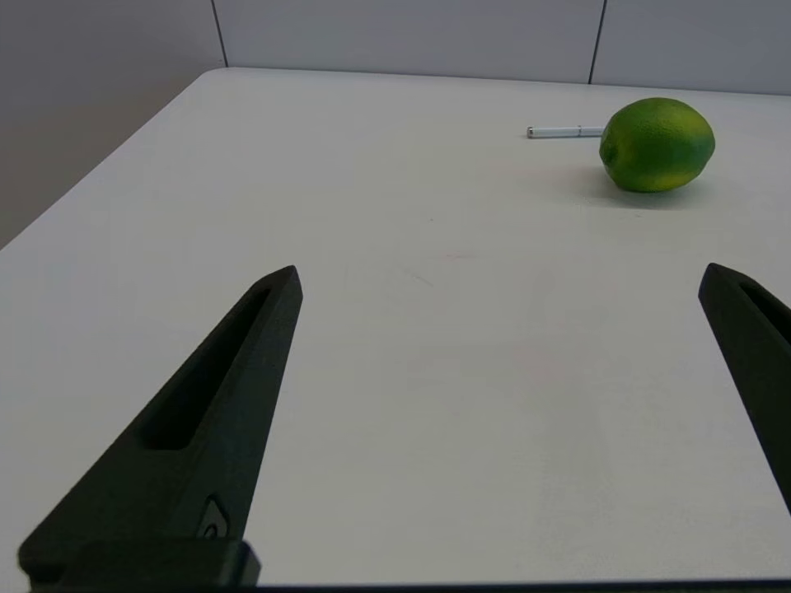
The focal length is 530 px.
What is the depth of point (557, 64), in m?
0.58
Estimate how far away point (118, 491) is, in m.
0.07
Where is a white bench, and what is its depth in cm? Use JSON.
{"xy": [393, 272], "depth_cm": 32.0}
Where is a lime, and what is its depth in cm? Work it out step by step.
Pixel: (657, 143)
Edges: (605, 168), (707, 122)
Size in pixels = sqrt((707 - 605)^2 + (168 - 122)^2) = 112 px
Physical size: about 7.6 cm
Depth = focal length * physical size / size in pixels = 530 * 7.6 / 112 = 36.0 cm
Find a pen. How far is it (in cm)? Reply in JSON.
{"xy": [562, 132], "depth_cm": 48.0}
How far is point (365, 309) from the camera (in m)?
0.29
